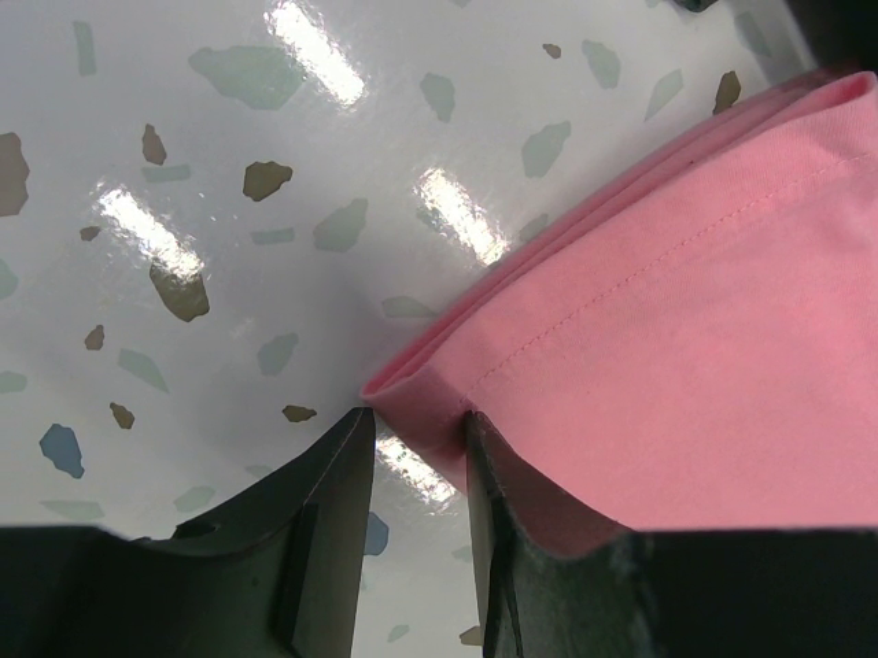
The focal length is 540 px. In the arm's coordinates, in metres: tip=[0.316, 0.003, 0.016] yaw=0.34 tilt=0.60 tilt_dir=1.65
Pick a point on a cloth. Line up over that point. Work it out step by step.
Cloth: at (672, 352)
Going straight down, the gripper lands at: (418, 421)
Error right in the image ≈ 0.079 m
Error up in the image ≈ 0.016 m
Image right, in the arm's axes = (cos(yaw), sin(yaw)) = (cos(0.34), sin(0.34)) = (0.943, 0.333)
Image up, in the arm's axes = (-sin(yaw), cos(yaw)) = (-0.333, 0.943)
Move = error right × image right + error up × image up = 0.079 × (0.943, 0.333) + 0.016 × (-0.333, 0.943) = (0.069, 0.041) m
Goal = tip + move = (0.316, 0.003) + (0.069, 0.041) = (0.385, 0.044) m
Length of the move = √(0.069² + 0.041²) = 0.080 m
Lined up to begin with (within 0.02 m)? 0.080 ≥ 0.02, so no
